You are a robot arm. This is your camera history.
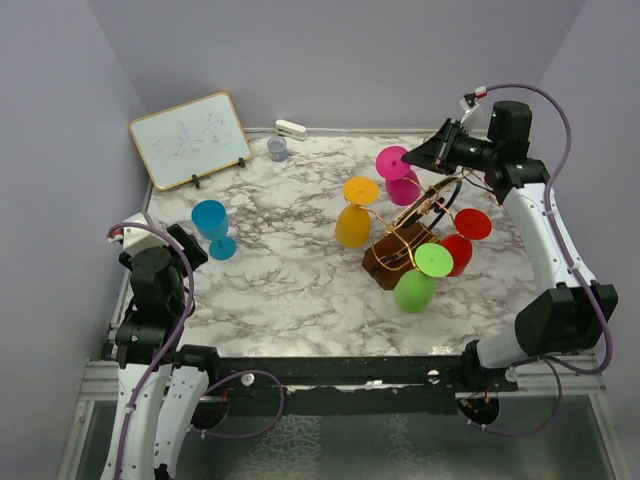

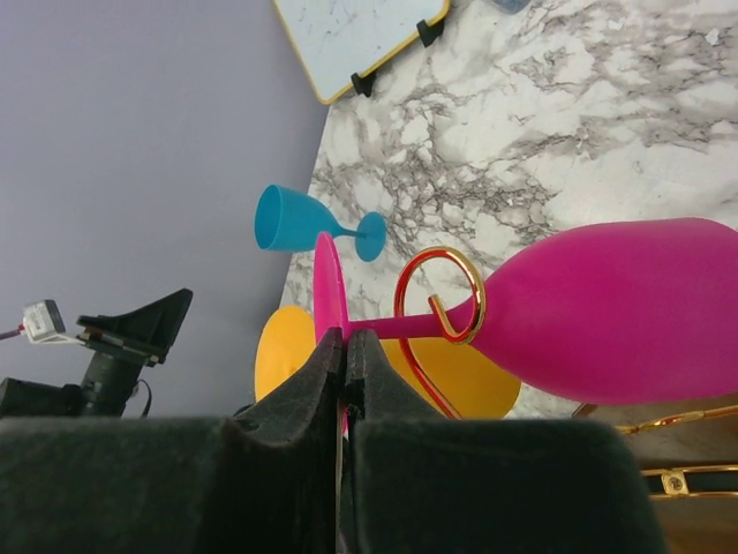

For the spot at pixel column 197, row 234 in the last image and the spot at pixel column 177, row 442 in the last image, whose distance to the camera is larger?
spot at pixel column 197, row 234 in the last image
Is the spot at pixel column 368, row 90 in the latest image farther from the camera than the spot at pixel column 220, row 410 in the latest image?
no
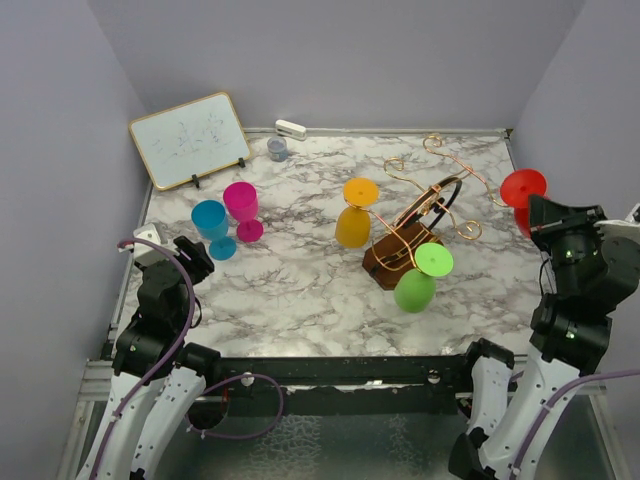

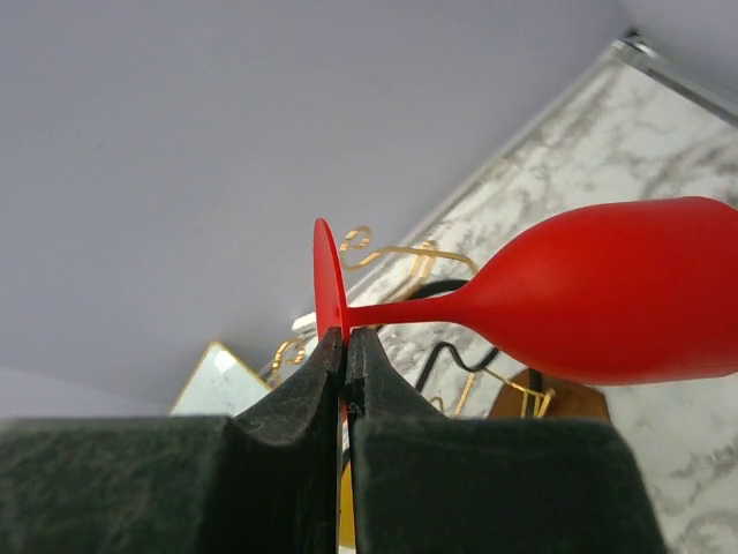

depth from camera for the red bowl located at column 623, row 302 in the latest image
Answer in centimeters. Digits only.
15.9
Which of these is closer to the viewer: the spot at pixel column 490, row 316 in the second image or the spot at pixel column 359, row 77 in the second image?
spot at pixel column 490, row 316 in the second image
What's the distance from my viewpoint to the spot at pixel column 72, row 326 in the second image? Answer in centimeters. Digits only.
75.5
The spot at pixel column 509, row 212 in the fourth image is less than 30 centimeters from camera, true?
no
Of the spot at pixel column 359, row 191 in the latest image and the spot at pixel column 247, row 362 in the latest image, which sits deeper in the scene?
spot at pixel column 247, row 362 in the latest image
